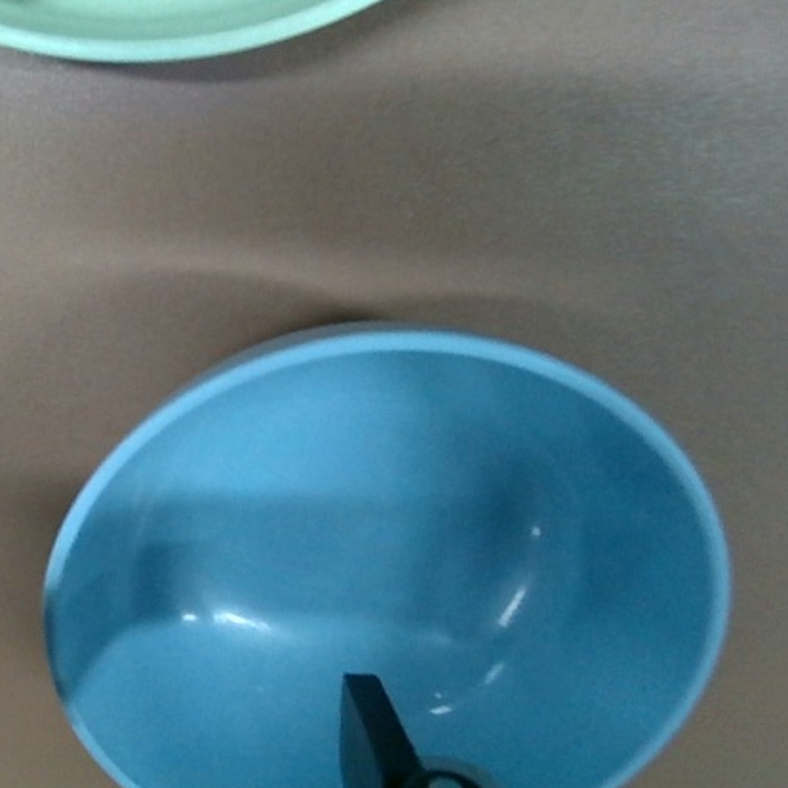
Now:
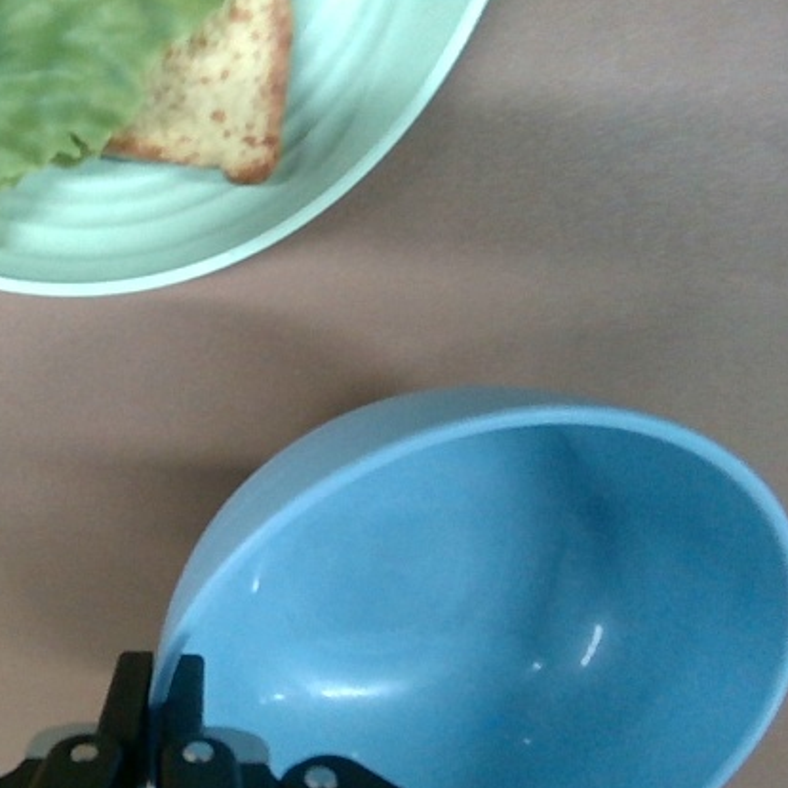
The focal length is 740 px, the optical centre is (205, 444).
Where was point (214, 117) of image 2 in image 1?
out of view
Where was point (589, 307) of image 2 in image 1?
out of view
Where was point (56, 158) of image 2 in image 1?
out of view
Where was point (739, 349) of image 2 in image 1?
out of view
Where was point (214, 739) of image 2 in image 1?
on the gripper
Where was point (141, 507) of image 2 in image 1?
hidden
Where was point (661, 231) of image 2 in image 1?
out of view
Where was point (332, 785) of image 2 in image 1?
on the gripper
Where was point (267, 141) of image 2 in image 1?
out of view
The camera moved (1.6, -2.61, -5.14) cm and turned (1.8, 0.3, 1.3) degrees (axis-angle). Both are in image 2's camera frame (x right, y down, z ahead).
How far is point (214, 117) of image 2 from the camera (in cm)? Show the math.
Match in image 1: out of view, so can't triangulate
Depth ≈ 16.5 cm
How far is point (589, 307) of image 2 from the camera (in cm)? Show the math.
Match in image 1: out of view, so can't triangulate
Depth ≈ 20.6 cm
